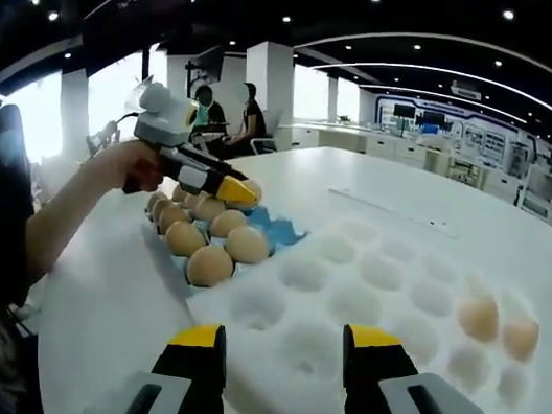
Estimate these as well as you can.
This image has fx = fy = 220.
Find the distance between point <472, 223> and the camera. Use a full sentence.
Point <472, 223> appears at a camera distance of 333 mm.

How far away does the white egg tray at <365, 279> sit from the point where this was shot? Use a full sentence.
The white egg tray at <365, 279> has a depth from the camera of 170 mm.

Farther one, the blue tray at <282, 228> or point <366, 101>? Use a full sentence.
Given the blue tray at <282, 228> and point <366, 101>, the farther one from the lens is point <366, 101>.

How far is point <171, 227> from me, looking through this camera? Use a full sentence.
Point <171, 227> is at a depth of 206 mm.

Using depth, how far is the blue tray at <282, 228> from the white egg tray at <365, 279>? Use a full sentence.
The distance from the blue tray at <282, 228> to the white egg tray at <365, 279> is 118 mm.

Length of the straight line joining point <171, 227> and point <160, 351>? Use a full sentence.
The direct distance between point <171, 227> and point <160, 351> works out to 121 mm.

Say the depth of point <231, 151>. Use a full sentence.
Point <231, 151> lies at roughly 2139 mm from the camera.

Tell me the distance from the camera to point <406, 187>. Use a full sentence.
From the viewpoint of this photo, point <406, 187> is 528 mm away.

